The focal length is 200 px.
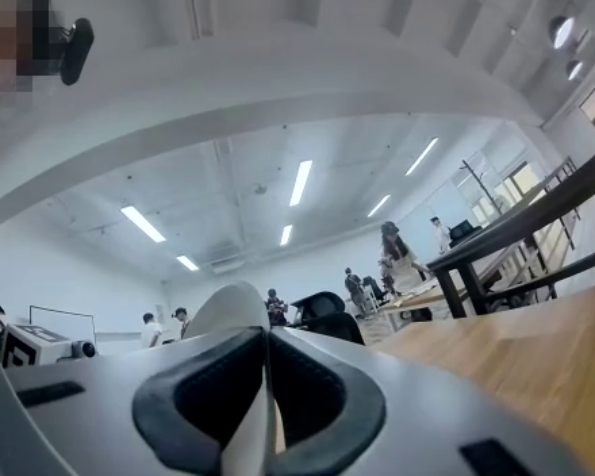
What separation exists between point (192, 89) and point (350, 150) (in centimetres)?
422.6

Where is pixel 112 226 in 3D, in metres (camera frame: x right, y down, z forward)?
(-3.669, -0.203, 3.111)

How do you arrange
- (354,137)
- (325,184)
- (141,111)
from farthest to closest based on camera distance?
(325,184) → (354,137) → (141,111)

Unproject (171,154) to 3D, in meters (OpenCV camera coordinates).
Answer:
(-1.879, -1.266, 2.577)

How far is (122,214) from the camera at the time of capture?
9.887ft

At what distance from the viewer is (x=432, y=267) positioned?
97.2cm

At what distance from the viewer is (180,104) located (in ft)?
3.30

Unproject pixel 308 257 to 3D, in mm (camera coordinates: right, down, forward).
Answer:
(390, 659, 6888)

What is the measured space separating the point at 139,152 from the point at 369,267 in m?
7.16

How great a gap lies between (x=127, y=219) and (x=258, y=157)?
2899 millimetres

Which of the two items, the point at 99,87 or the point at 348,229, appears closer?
the point at 99,87

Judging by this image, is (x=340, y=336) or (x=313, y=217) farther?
(x=313, y=217)

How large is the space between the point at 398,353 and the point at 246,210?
15.048 feet

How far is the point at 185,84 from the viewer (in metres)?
1.10

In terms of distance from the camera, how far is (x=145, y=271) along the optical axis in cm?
501.5

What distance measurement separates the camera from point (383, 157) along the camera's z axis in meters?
5.28

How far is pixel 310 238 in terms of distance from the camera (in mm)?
7018

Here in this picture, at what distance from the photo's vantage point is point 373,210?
22.355 feet

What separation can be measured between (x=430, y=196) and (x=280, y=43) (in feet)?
19.52

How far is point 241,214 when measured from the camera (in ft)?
16.11

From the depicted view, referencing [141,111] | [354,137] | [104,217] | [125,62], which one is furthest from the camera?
[354,137]

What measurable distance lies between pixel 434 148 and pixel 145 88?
6570 mm

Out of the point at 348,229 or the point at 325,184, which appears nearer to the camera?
the point at 325,184
